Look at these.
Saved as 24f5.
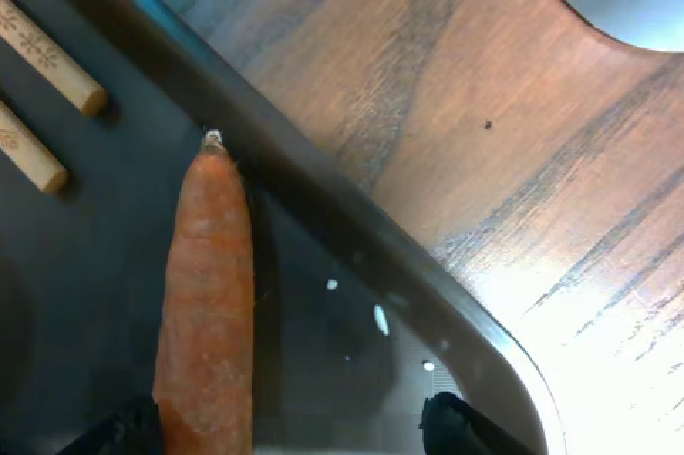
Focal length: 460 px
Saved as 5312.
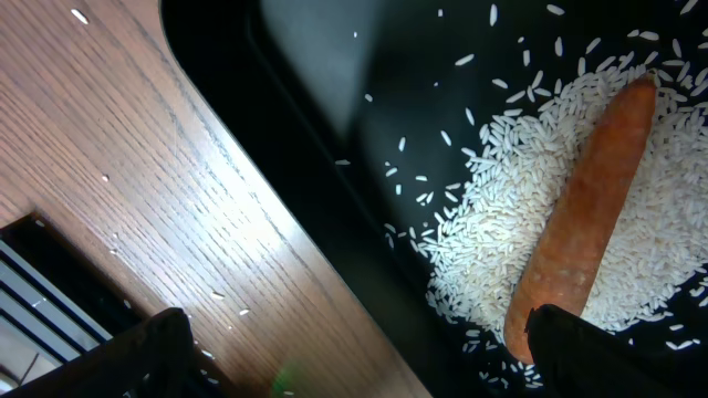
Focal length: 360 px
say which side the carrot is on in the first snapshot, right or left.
left
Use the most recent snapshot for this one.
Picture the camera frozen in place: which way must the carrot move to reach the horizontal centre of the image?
left
